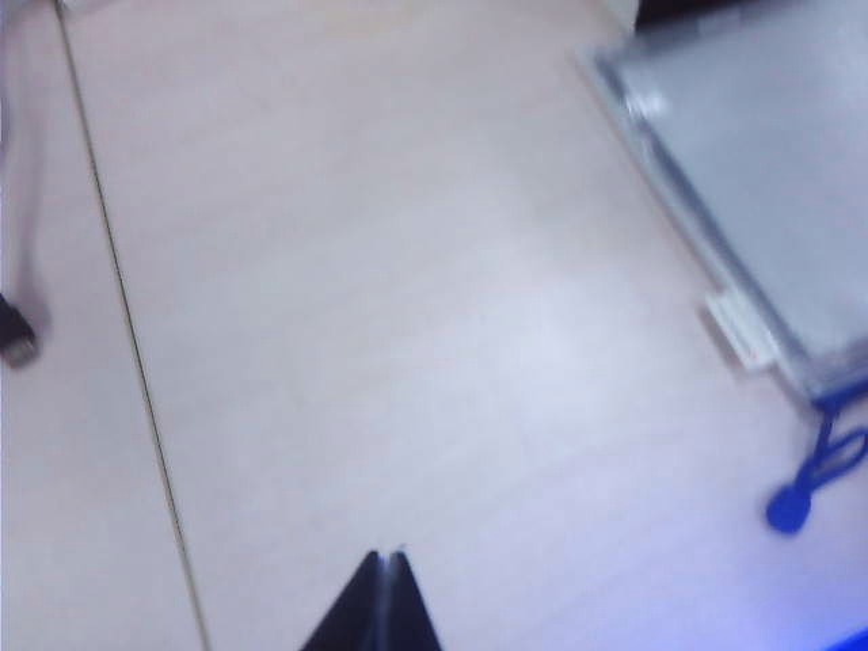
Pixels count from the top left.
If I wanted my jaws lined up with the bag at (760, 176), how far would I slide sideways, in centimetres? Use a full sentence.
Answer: The lateral shift required before the jaws line up with the bag at (760, 176) is 17.4 centimetres right.
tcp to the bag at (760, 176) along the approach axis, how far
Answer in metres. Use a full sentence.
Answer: The remaining forward travel before the fingers are even with the bag at (760, 176) is 0.264 metres.
